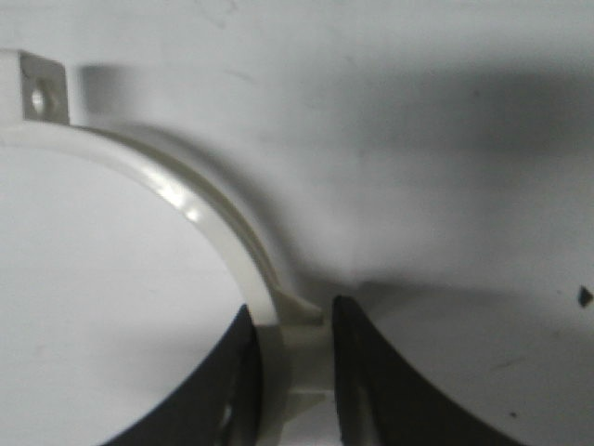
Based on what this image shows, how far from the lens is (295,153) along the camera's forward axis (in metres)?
0.128

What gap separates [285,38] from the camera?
0.405ft

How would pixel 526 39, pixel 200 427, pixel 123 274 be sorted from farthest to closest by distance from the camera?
pixel 123 274 → pixel 526 39 → pixel 200 427

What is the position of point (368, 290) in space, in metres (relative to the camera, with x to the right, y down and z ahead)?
(0.021, 0.023, 0.133)

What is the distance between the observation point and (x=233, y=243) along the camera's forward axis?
4.22 inches

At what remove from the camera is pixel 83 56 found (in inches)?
5.05

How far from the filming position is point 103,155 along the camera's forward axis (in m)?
0.106

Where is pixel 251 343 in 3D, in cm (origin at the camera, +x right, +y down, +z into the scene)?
(-0.9, 2.6, 9.3)

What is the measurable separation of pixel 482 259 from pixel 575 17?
0.219 feet

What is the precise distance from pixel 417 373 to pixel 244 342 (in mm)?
34

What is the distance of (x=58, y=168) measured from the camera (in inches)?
5.33

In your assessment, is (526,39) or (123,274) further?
(123,274)

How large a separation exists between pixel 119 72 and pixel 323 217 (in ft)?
0.230

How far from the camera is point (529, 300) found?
13.0 cm

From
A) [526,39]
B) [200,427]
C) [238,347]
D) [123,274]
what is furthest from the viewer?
[123,274]

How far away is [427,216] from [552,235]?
0.034 m

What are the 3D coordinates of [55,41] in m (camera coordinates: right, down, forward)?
(-0.066, -0.048, 0.128)

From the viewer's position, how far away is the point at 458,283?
13.1 centimetres

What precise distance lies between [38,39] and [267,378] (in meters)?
0.113

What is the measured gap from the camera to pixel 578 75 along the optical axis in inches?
4.69

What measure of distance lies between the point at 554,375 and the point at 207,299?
103 mm

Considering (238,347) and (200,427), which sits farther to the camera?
(238,347)
